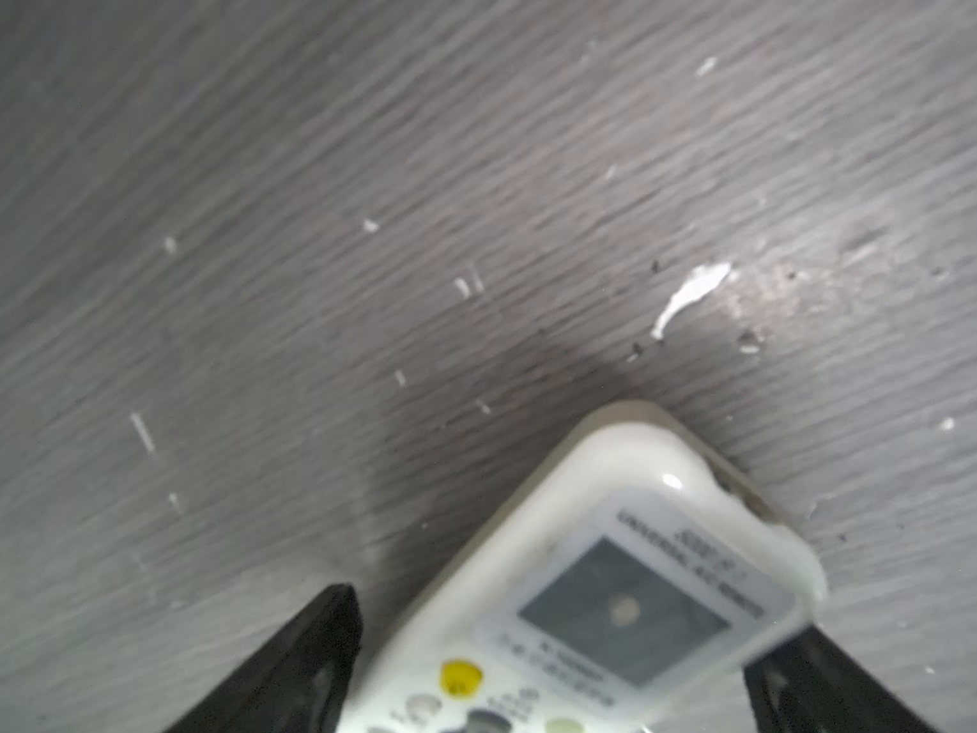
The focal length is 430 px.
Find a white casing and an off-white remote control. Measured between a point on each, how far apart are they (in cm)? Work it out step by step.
White casing: at (626, 445), depth ≈ 6.2 cm
Off-white remote control: at (635, 576), depth ≈ 6.9 cm
Gap across the image ≈ 2.1 cm
Depth gap = 6.9 - 6.2 = 0.7 cm
Distance = √(gap across the image² + depth gap²) = √(2.1² + 0.7²) = 2.2 cm
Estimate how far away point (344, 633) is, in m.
0.091
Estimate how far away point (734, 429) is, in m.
0.081
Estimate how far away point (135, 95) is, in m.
0.063
